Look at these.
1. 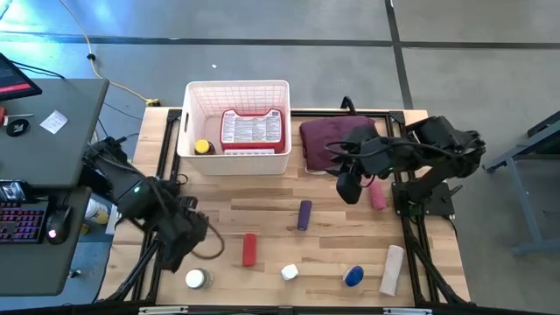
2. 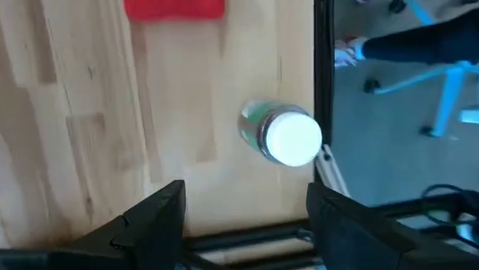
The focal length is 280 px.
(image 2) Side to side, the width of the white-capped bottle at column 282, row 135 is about 0.06 m.
